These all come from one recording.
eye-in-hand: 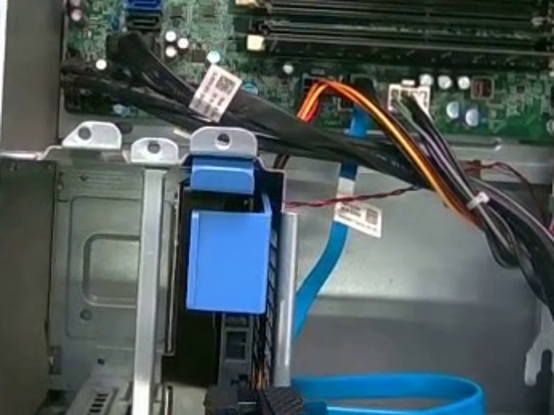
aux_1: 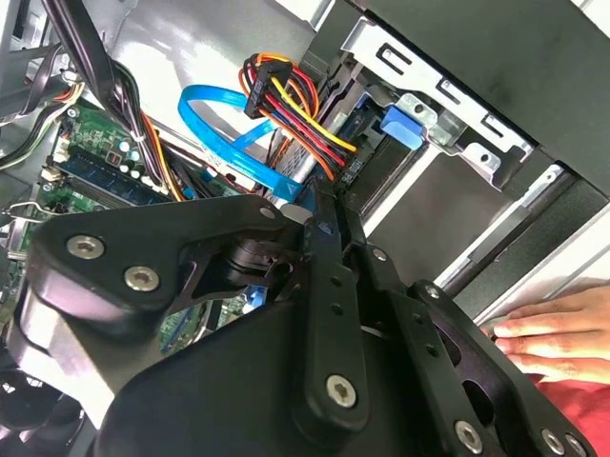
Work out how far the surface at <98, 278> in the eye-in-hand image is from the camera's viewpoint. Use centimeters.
31.6 cm
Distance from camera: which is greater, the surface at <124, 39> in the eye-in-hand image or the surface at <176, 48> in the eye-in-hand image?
The surface at <176, 48> in the eye-in-hand image
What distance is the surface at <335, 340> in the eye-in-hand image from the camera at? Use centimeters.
33.8 cm
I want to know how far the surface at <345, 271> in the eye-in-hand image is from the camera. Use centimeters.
33.6 cm
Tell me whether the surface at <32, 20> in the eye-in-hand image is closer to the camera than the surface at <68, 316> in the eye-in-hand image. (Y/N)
Y
